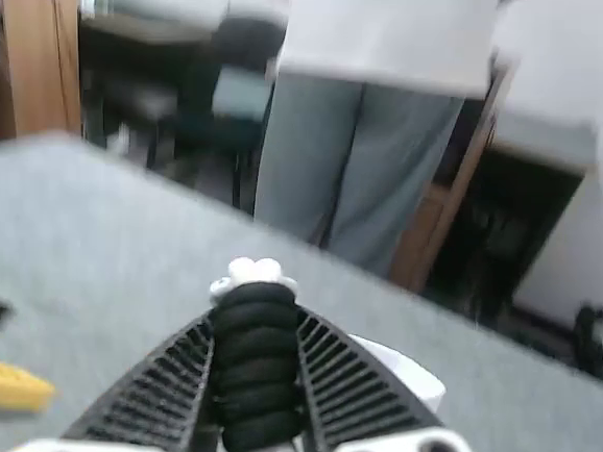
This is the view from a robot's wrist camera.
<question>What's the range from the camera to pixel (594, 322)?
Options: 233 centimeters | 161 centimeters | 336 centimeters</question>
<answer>161 centimeters</answer>
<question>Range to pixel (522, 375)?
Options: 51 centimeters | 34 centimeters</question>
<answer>51 centimeters</answer>
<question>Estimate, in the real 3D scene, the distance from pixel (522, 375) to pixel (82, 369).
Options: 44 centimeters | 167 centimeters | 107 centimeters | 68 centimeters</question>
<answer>44 centimeters</answer>
